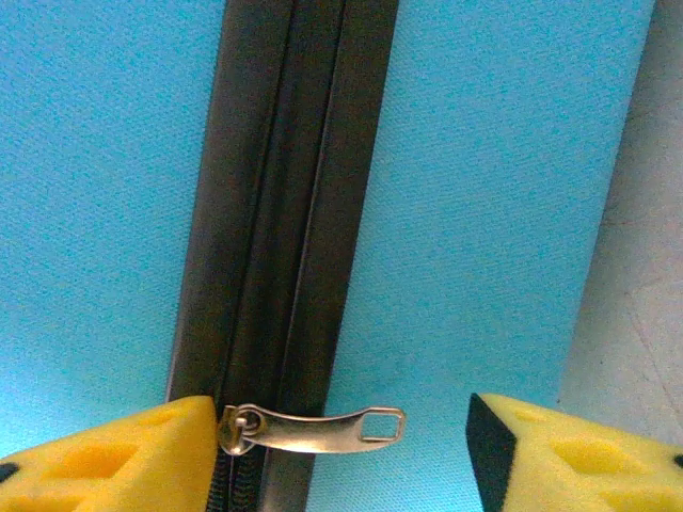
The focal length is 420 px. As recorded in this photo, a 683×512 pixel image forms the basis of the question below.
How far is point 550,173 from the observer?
4.24 inches

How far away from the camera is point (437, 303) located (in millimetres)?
107

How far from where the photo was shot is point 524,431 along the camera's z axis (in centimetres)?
7.1

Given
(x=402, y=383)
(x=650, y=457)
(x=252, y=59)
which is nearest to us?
(x=650, y=457)

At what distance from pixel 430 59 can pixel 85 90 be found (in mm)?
76

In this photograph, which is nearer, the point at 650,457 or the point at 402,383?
the point at 650,457

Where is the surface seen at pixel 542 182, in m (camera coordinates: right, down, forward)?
(0.053, -0.019, 0.108)

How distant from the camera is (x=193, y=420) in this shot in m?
0.08

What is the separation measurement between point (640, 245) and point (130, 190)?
5.70 inches

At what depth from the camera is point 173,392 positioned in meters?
0.10

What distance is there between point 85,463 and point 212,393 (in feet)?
0.09

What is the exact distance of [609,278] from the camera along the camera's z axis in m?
0.14

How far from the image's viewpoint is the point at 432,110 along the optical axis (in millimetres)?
100

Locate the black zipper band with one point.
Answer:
(283, 213)

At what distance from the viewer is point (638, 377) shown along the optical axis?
0.12 m

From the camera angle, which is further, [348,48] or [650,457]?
[348,48]

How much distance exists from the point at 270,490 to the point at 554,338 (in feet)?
0.28

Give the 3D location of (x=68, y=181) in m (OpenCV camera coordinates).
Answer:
(-0.057, -0.016, 0.089)
